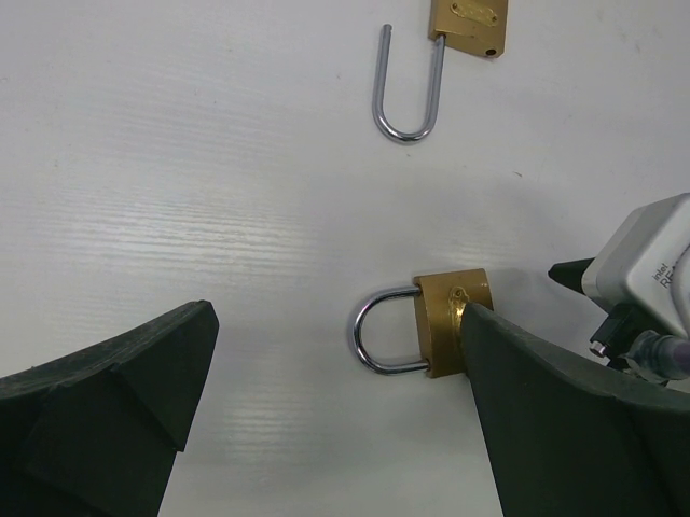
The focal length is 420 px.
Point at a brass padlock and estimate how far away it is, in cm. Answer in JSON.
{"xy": [442, 295], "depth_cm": 27.2}
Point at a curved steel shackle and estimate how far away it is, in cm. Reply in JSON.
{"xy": [396, 135], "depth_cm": 28.2}
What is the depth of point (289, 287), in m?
0.258
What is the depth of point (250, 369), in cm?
24.8
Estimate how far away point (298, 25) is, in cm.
27.2
